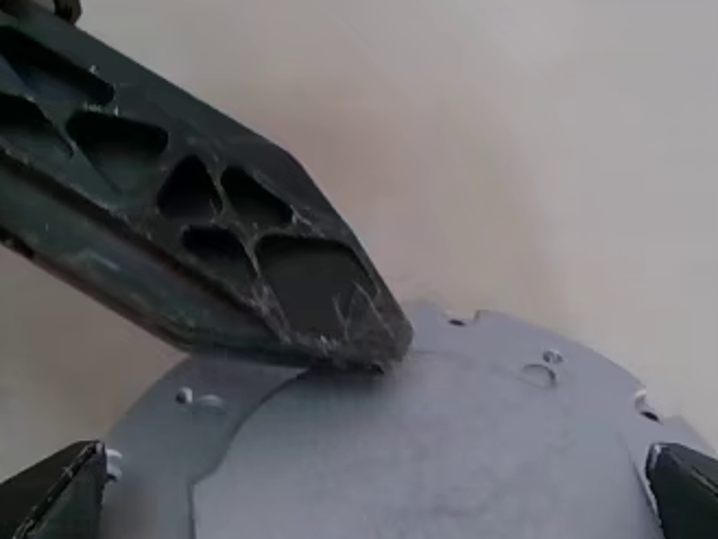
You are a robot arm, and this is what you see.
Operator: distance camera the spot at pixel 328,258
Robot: The spot at pixel 328,258 sits about 10.3 centimetres away.
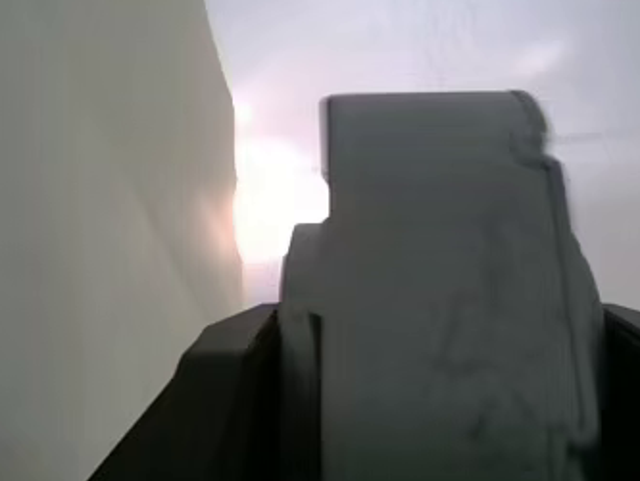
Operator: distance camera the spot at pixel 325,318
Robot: The spot at pixel 325,318 sits about 8.0 centimetres away.
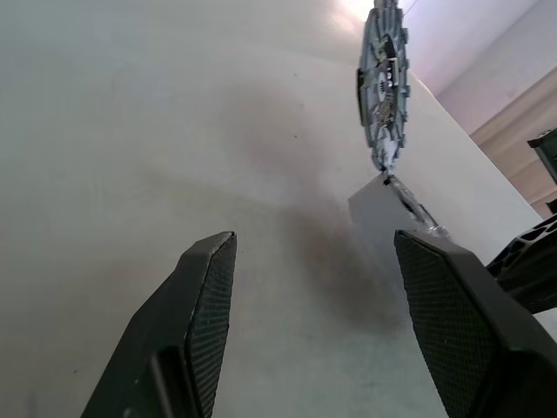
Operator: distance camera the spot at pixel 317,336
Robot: The spot at pixel 317,336 sits about 16.1 centimetres away.
